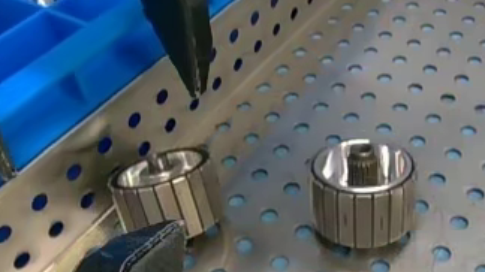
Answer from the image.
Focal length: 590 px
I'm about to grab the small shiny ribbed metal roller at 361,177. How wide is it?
The estimated width of the small shiny ribbed metal roller at 361,177 is 3.3 cm.
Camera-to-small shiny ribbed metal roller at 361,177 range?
Along the camera's viewing axis, the small shiny ribbed metal roller at 361,177 is 19.2 cm out.
